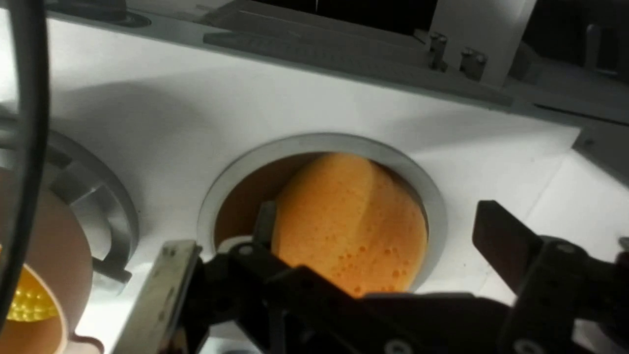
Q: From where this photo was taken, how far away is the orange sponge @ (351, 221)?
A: It's roughly 207 millimetres from the lens.
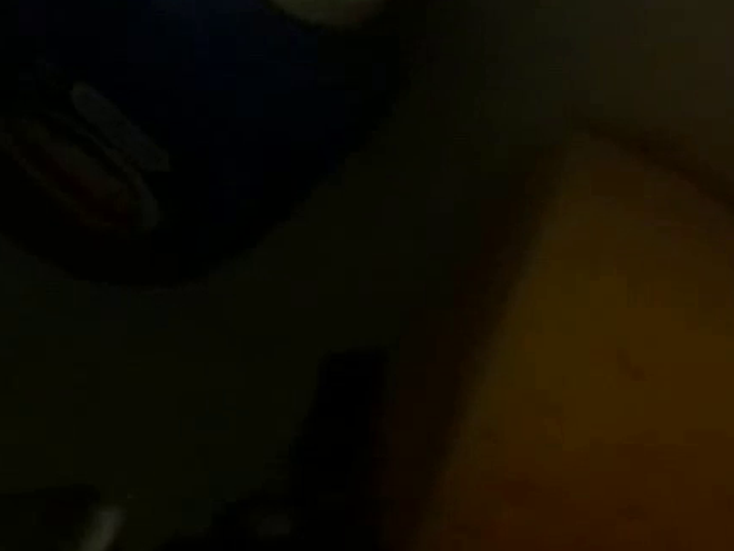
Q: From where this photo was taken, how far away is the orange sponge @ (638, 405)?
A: It's roughly 164 millimetres from the lens.
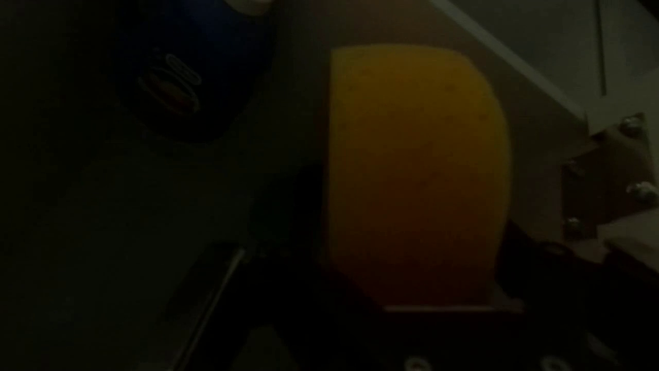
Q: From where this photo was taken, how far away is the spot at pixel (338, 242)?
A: It's roughly 126 millimetres from the lens.
